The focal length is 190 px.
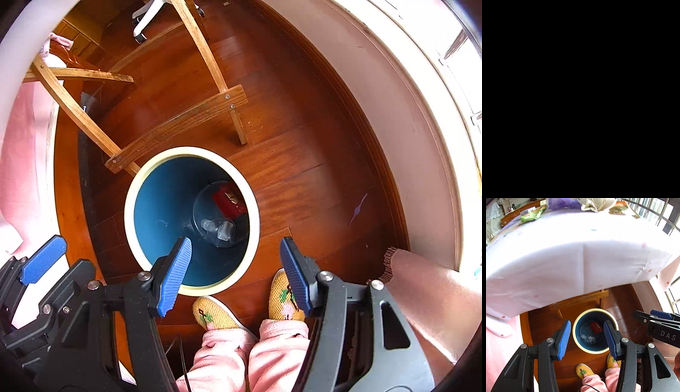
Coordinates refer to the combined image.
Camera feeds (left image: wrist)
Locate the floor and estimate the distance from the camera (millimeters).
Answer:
(301,144), 529 millimeters

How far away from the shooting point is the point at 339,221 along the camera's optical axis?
19.46 inches

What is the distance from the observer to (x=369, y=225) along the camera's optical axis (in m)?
0.471

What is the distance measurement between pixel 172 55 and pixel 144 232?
2.672ft

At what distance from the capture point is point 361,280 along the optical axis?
0.466 meters

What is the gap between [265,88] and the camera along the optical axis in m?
0.563

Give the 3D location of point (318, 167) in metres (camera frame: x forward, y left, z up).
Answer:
(0.516, -0.250, 0.072)

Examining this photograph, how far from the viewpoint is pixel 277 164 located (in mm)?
540

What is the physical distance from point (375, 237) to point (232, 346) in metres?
0.547

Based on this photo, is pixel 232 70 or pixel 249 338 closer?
pixel 249 338

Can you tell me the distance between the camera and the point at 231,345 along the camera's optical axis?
1.216ft

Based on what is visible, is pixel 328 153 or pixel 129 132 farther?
pixel 129 132

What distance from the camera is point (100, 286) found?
0.213 feet

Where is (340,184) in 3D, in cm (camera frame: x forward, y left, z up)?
(50.0, -32.2, 2.1)

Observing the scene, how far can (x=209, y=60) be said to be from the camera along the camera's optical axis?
318 millimetres

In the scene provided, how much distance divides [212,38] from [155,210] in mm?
766

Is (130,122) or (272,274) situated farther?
(130,122)

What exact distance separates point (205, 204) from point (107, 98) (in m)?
0.867
